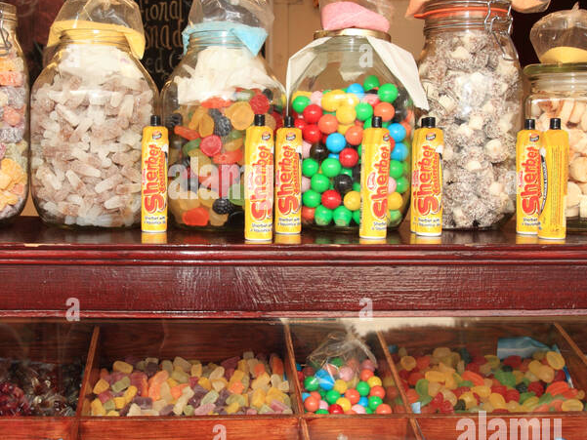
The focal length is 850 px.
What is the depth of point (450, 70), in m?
1.064
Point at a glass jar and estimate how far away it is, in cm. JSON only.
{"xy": [474, 105], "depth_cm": 105.4}
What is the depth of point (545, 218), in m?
0.990
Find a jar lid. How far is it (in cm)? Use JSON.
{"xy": [462, 8], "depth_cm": 106.7}
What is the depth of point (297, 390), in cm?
114.1
